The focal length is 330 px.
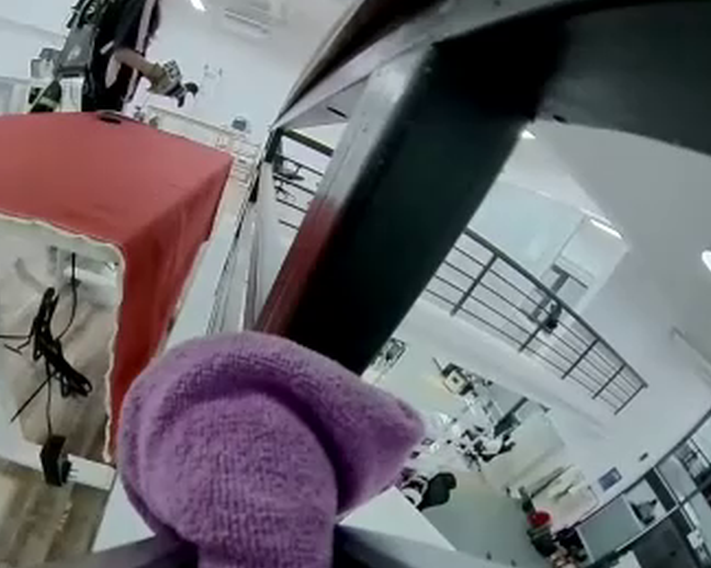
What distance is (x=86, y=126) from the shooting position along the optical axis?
72.5cm

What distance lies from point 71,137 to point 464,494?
665.4 cm

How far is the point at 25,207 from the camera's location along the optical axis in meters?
0.23

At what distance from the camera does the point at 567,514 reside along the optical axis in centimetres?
518.9

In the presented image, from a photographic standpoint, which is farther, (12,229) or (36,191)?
(36,191)

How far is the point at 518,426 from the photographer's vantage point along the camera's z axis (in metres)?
6.93

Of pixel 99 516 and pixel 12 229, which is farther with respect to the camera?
pixel 99 516

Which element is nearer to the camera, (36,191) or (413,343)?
(36,191)

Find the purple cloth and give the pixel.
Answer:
[253, 448]

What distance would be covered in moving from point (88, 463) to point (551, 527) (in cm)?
788.4

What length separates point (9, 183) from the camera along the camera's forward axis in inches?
10.32

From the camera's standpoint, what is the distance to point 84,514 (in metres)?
0.49

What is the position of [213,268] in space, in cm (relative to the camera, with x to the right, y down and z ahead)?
(-81.8, -11.5, 184.7)

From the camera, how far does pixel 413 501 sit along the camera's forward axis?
364.3 centimetres

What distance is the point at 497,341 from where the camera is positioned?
13.094ft

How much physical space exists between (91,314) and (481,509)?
6485 millimetres

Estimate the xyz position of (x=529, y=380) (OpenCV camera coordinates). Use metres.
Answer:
(2.347, 1.161, 4.194)

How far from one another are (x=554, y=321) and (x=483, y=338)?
4.945 ft
